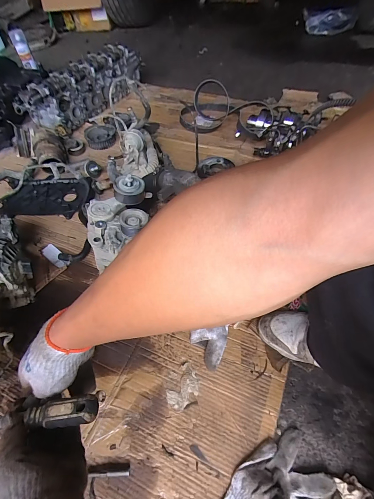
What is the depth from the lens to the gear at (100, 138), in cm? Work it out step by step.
Opposite edges: (84, 136), (116, 136)
Physical size across the view: about 12.1 cm
Size in pixels = 116 - 84 = 32 px
Focal length: about 260 px
Distance from the camera = focal length * physical size / size in pixels = 260 * 12.1 / 32 = 98.3 cm
